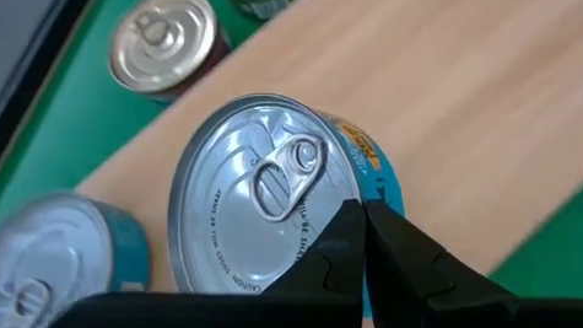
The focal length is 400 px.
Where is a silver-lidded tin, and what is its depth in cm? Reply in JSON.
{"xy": [168, 46], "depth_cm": 28.1}
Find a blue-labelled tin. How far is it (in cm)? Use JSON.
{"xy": [65, 253], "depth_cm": 20.1}
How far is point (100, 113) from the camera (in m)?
0.328
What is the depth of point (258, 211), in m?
0.124
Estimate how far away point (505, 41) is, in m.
0.215
